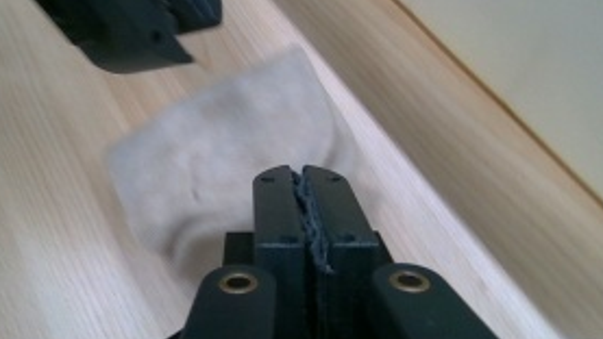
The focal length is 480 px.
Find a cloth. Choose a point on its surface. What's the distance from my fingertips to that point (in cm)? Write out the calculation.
Where the fingertips would meet: at (293, 199), depth ≈ 11.2 cm
Cloth: at (220, 144), depth ≈ 19.3 cm
Forward = object depth - fingertip depth = 19.3 - 11.2 = 8.1 cm
Right of the fingertips ≈ -2.3 cm
Down from the fingertips ≈ -1.8 cm
Total distance = √(forward² + right² + down²) = √(8.1² + (-2.3)² + (-1.8)²) = 8.6 cm
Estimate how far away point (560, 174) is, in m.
0.175
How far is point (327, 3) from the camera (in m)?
0.217
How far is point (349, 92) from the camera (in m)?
0.197
